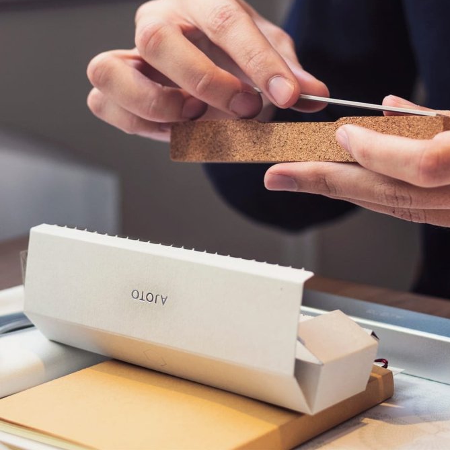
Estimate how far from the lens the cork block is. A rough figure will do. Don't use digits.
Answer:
Twenty-three inches.
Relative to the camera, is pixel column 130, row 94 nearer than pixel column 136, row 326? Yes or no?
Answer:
No.
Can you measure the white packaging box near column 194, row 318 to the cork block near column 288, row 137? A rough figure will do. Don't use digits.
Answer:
Five inches.
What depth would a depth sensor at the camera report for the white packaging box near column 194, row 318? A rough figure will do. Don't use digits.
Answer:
Twenty inches.
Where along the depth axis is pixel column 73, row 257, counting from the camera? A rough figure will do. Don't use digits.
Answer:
Twenty-two inches.
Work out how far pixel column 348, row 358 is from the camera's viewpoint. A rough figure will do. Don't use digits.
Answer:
Twenty inches.
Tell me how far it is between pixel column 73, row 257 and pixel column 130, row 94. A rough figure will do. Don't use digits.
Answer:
Six inches.
